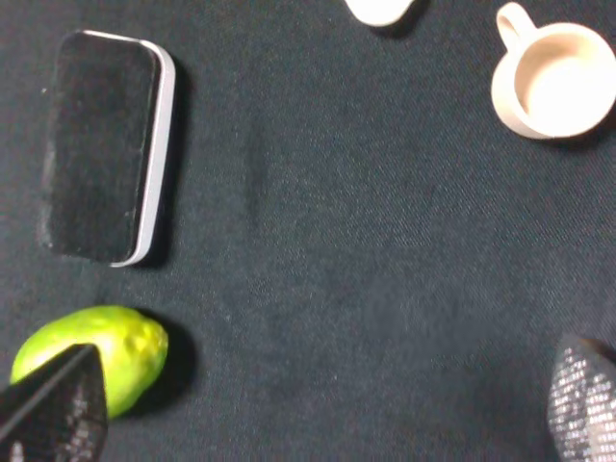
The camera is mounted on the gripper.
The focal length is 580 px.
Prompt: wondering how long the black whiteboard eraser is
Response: Around 12.4 centimeters

